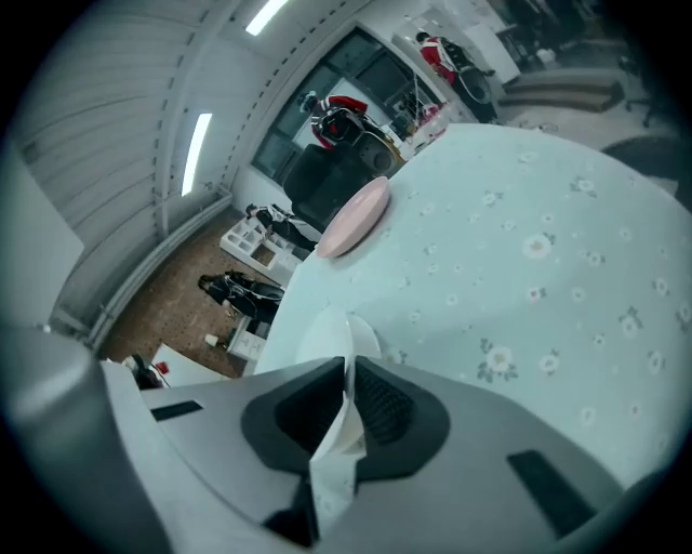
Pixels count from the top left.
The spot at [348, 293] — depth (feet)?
about 0.8 feet
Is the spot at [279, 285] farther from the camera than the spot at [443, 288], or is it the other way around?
the spot at [279, 285]
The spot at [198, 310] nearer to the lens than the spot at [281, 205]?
yes
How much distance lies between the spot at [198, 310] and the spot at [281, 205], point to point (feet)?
about 9.3 feet
